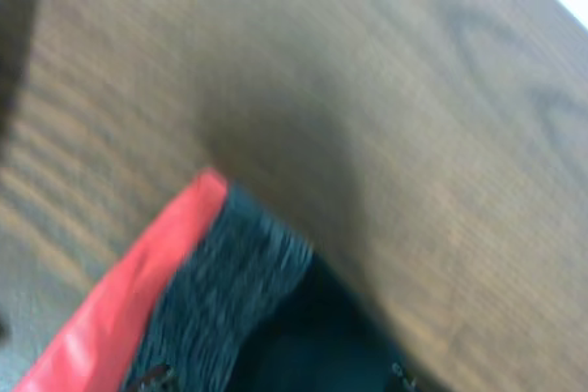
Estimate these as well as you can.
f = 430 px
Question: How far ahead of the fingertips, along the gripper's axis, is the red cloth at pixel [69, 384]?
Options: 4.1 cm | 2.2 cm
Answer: 4.1 cm

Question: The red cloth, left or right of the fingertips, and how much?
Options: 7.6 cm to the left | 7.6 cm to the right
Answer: 7.6 cm to the left

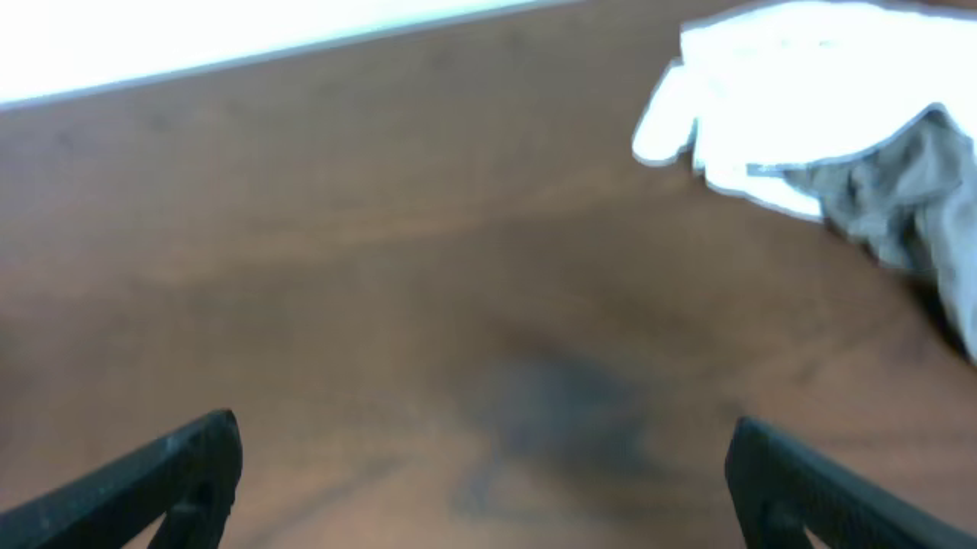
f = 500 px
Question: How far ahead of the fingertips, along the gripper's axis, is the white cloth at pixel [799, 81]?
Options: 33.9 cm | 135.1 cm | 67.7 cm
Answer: 33.9 cm

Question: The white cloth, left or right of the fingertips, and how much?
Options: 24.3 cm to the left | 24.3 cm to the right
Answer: 24.3 cm to the right

